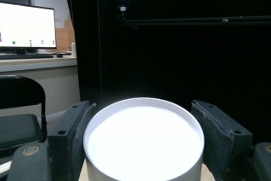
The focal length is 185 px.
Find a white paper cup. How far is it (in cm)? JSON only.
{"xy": [144, 148], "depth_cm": 8.0}
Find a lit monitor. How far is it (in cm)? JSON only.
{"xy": [13, 22], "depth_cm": 151.2}
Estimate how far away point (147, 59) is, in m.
1.246
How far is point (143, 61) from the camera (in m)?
1.271
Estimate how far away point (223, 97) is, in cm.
97.6
